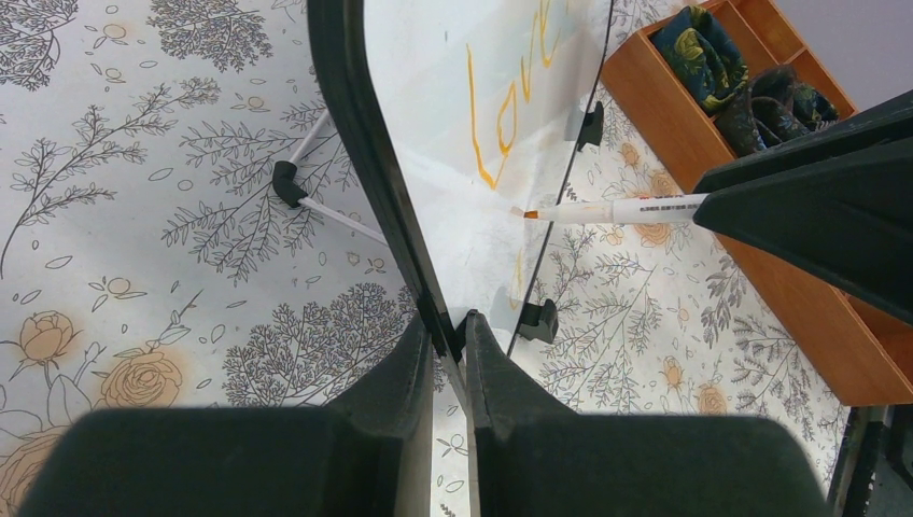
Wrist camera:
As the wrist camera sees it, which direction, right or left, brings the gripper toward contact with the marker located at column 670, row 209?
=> Right
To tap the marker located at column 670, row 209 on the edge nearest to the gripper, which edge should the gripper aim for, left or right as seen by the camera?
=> Left
